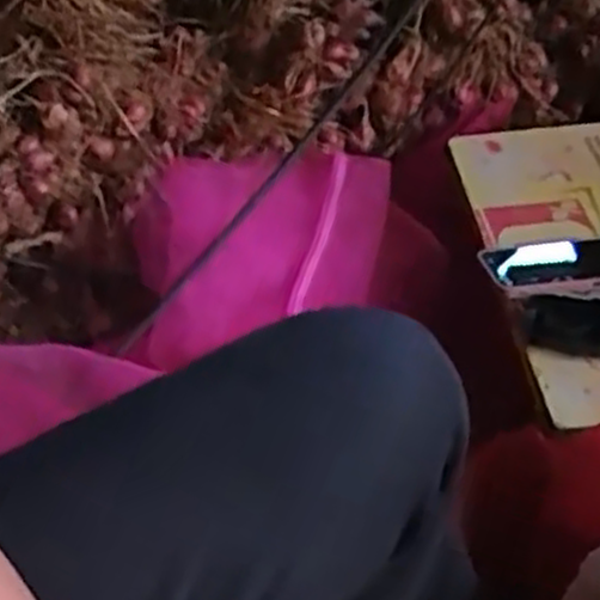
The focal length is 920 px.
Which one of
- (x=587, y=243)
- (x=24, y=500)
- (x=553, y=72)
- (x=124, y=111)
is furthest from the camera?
(x=553, y=72)

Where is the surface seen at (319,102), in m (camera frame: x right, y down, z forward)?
(0.022, -0.240, 1.129)

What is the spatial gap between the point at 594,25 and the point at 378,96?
1.090 feet

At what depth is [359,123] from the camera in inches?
45.34

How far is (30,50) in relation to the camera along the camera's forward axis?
44.62 inches

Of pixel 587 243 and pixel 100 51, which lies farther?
pixel 100 51

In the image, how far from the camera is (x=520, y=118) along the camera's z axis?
1140mm

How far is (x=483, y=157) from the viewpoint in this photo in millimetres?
1057

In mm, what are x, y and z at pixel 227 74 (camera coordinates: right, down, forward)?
(-93, -285, 1160)

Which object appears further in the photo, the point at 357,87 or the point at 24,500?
the point at 357,87

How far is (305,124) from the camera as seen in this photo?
113.2 centimetres

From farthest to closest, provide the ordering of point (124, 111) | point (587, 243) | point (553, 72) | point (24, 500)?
point (553, 72), point (124, 111), point (587, 243), point (24, 500)

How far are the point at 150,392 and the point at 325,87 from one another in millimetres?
761

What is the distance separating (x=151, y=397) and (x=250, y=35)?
2.723 feet

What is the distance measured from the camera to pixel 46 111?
103.8 centimetres

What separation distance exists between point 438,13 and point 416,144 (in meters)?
0.16

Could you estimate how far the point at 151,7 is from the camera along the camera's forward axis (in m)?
1.21

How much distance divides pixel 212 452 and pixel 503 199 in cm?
66.9

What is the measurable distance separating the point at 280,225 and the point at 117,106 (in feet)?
0.84

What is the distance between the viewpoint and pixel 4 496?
0.42 metres

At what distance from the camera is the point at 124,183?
1.11 m

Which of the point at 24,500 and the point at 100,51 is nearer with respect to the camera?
the point at 24,500

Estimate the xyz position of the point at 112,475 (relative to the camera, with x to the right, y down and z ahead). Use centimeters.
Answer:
(-8.8, 8.3, 42.6)
